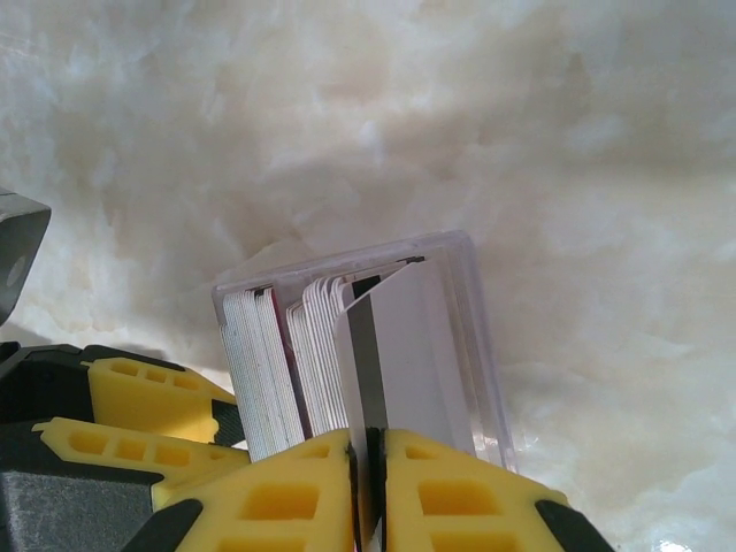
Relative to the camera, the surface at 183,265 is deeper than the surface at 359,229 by 4.2cm.
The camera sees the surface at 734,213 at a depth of 13.6cm.
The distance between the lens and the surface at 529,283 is 16.3cm.
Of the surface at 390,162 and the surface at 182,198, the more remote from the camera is the surface at 182,198.
